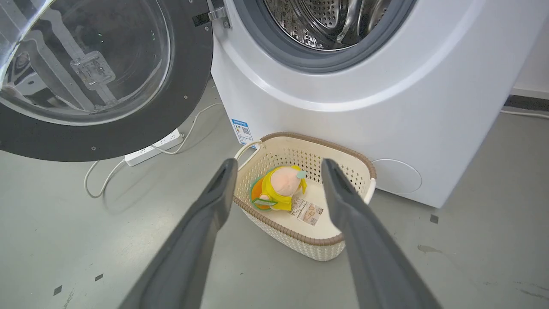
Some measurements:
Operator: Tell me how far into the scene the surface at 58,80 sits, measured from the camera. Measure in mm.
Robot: Approx. 336 mm.
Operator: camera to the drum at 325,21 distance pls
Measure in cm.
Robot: Approx. 70.0 cm.
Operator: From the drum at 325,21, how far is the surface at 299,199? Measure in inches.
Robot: Approx. 23.2 in.
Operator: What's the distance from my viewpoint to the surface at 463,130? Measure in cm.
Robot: Approx. 32.7 cm.
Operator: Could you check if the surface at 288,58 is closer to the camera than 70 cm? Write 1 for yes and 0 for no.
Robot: 1
